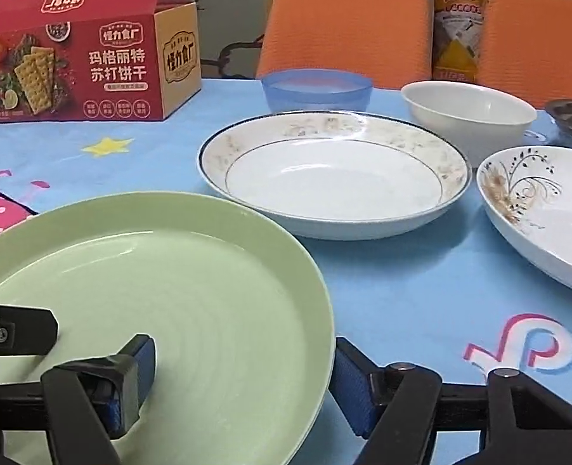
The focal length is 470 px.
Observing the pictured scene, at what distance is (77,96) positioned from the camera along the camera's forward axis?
0.44 m

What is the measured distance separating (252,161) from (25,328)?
0.22 meters

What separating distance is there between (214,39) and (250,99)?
3.776 ft

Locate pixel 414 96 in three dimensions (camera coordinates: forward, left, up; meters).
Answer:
(0.381, -0.111, 0.114)

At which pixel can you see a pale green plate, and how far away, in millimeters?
(172, 297), 177 millimeters

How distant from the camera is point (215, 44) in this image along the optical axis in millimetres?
1516

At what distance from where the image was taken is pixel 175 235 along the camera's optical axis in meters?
0.20

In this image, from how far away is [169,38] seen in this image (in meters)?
0.43

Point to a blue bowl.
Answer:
[315, 91]

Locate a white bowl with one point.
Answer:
[470, 113]

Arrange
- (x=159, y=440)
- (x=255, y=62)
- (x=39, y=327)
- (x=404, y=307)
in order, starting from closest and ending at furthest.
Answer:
(x=159, y=440), (x=39, y=327), (x=404, y=307), (x=255, y=62)

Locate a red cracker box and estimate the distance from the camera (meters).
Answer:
[90,56], 0.417 meters

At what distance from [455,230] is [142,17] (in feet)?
1.08

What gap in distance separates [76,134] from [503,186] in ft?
1.24

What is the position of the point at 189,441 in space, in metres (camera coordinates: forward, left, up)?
(0.127, 0.027, -0.062)

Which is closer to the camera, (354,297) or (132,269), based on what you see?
(132,269)

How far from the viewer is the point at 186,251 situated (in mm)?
194

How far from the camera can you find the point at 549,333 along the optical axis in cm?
19.8

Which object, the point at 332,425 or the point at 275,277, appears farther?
the point at 275,277

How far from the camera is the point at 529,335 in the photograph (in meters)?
0.20

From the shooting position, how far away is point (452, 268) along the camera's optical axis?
0.24 meters
